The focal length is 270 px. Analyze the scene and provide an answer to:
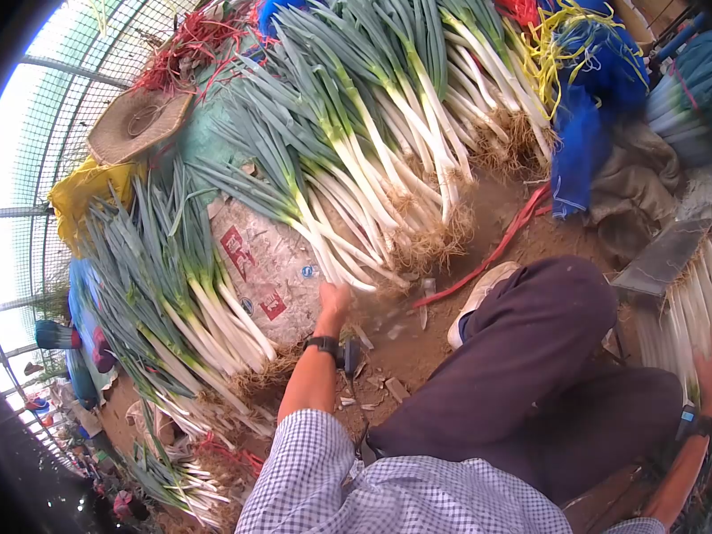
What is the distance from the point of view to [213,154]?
0.829 metres

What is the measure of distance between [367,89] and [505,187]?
0.433 metres

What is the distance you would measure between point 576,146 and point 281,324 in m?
0.958

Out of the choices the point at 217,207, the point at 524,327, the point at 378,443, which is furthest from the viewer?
the point at 217,207

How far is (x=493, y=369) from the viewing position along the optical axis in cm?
26.8

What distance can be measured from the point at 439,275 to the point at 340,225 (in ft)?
0.939

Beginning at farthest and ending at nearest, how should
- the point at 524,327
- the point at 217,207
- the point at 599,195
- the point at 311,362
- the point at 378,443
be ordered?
1. the point at 217,207
2. the point at 599,195
3. the point at 311,362
4. the point at 378,443
5. the point at 524,327

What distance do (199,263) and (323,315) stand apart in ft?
1.627

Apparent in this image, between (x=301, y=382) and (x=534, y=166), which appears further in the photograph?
(x=534, y=166)

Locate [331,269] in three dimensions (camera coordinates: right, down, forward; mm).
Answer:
(-59, 7, 675)

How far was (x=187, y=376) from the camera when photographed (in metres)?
0.740

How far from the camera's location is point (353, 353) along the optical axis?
74.8 cm

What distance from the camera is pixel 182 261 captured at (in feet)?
2.314

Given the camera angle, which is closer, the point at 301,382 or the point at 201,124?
the point at 301,382

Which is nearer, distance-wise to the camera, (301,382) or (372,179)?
(301,382)

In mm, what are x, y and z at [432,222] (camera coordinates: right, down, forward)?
(176, -105, 613)

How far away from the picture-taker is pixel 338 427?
313mm

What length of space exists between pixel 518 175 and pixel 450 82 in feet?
1.026

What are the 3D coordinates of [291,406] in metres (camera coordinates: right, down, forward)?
(-0.100, 0.205, 0.363)

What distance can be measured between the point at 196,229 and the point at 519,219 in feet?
3.206

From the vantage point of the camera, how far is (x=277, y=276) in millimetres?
792

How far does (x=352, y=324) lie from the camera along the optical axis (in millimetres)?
737

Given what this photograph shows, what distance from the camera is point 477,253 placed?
0.652m
